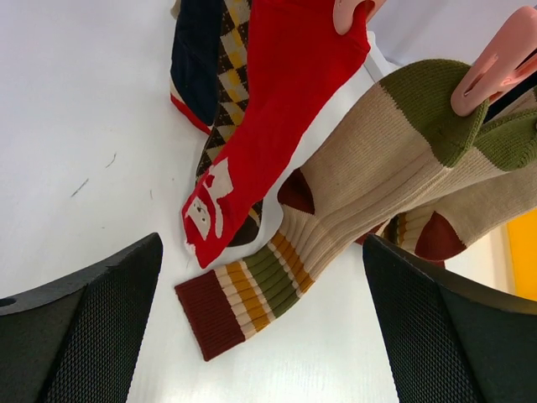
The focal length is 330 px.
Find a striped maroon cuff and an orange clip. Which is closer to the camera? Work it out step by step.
Striped maroon cuff: at (216, 331), depth: about 29.3 cm
Orange clip: at (497, 71), depth: about 12.9 cm
Compare the depths: 12.9 < 29.3
Closer: orange clip
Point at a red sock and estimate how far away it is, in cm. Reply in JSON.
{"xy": [300, 60], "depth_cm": 17.6}
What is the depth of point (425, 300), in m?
0.09
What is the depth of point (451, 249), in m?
0.28
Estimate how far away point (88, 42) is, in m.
0.39
